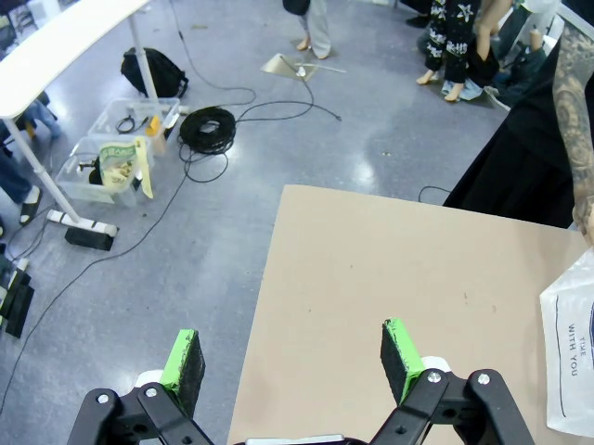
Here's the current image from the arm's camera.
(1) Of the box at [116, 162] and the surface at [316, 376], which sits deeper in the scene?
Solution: the box at [116, 162]
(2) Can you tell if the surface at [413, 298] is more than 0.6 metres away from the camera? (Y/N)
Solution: N.
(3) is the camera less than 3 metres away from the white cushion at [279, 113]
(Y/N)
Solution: There isn't a white cushion in this view.
